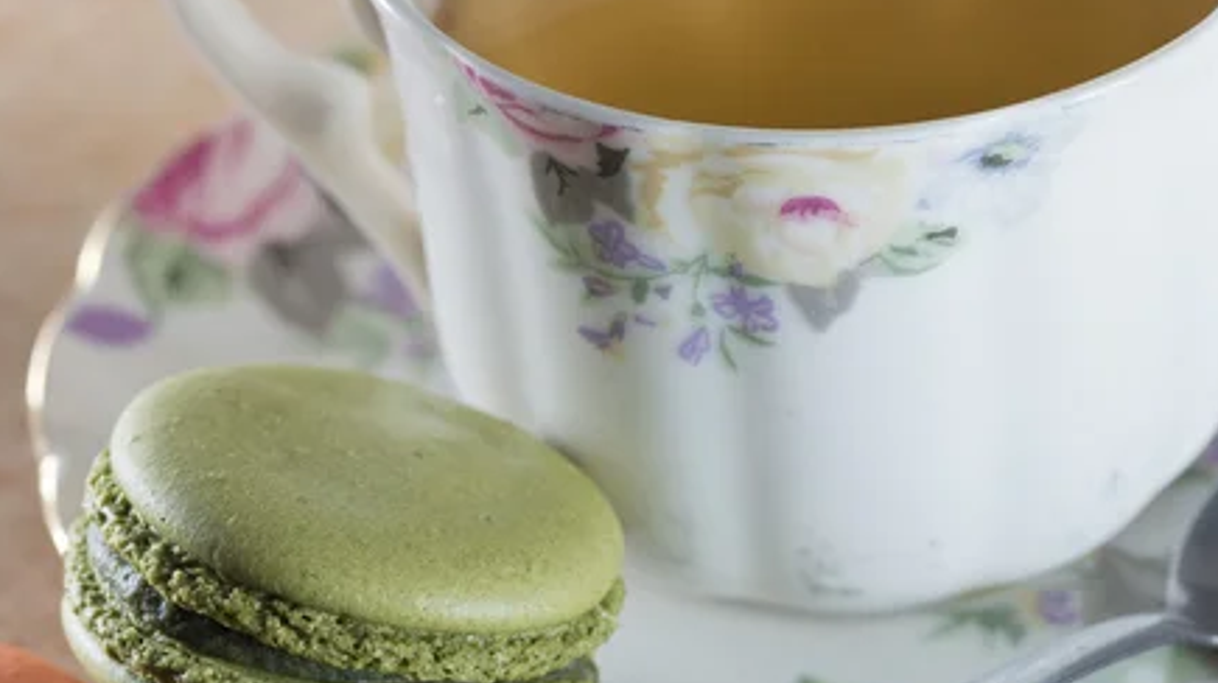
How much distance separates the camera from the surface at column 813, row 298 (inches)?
13.1 in
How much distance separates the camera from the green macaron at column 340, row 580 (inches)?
12.6 in
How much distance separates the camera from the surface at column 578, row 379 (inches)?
13.8 in
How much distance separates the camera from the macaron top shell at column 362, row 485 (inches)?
13.1 in
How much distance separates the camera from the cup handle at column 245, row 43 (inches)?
15.2 in
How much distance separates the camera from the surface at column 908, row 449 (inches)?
13.6 in
